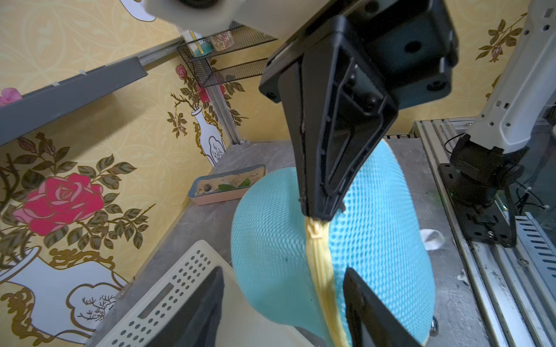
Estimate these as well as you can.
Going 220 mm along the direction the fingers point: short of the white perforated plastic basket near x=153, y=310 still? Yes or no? No.
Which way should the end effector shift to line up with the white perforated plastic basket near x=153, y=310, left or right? Left.
